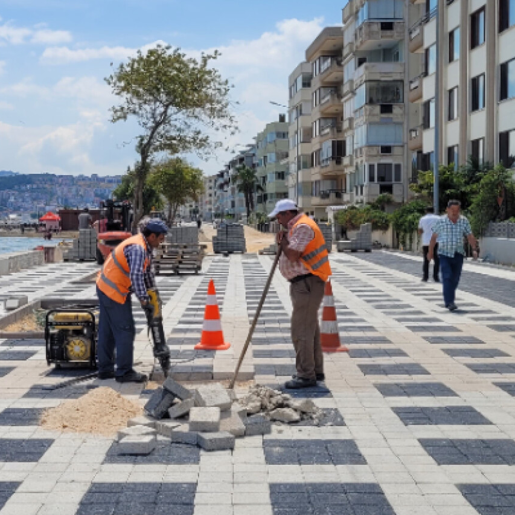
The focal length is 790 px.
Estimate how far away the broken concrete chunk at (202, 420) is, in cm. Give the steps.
Opposite edges: (188, 419), (220, 419)
Real span ≈ 23.1 cm
Apparent span = 220 - 188 = 32 px
Distance = focal length * real span / apparent span = 790 * 23.1 / 32 = 570.3 cm
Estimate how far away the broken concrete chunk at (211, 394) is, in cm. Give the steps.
Opposite edges: (195, 395), (232, 400)
Real span ≈ 29.1 cm
Apparent span = sqrt((232 - 195)^2 + (400 - 395)^2) = 37 px
Distance = focal length * real span / apparent span = 790 * 29.1 / 37 = 621.3 cm
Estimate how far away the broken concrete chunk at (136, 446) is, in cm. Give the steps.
Opposite edges: (116, 445), (156, 445)
Real span ≈ 27.2 cm
Apparent span = 156 - 116 = 40 px
Distance = focal length * real span / apparent span = 790 * 27.2 / 40 = 537.2 cm
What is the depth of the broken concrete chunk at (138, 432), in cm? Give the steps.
Opposite edges: (116, 436), (156, 429)
Real span ≈ 28.6 cm
Apparent span = sqrt((156 - 116)^2 + (436 - 429)^2) = 41 px
Distance = focal length * real span / apparent span = 790 * 28.6 / 41 = 551.1 cm
